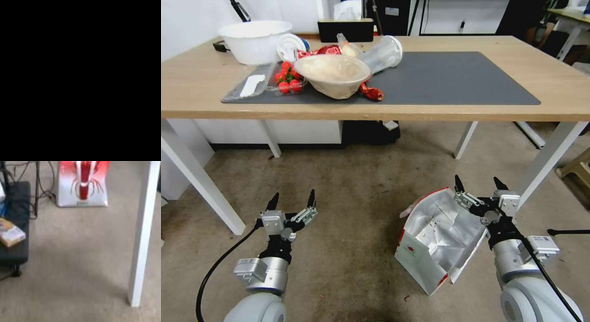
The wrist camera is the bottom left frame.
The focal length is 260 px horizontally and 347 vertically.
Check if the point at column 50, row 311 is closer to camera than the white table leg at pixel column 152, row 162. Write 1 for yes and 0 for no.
0

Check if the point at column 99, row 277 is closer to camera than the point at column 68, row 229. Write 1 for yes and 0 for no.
1

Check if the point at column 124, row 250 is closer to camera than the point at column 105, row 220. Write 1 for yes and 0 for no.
1

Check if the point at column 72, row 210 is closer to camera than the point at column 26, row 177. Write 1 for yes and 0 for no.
1

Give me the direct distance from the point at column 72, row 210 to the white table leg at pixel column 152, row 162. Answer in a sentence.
The distance is about 0.79 m.

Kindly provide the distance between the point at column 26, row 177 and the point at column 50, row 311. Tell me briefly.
roughly 1.09 m

